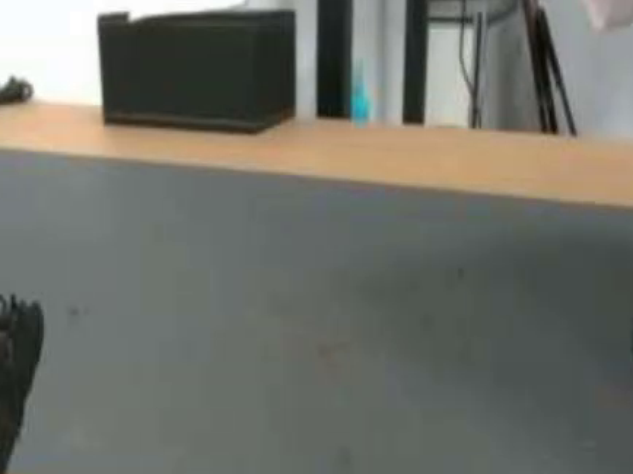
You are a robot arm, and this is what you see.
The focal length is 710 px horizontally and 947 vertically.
Length of the black tissue box (longest side), in inches? Return JSON.
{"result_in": 8.9}
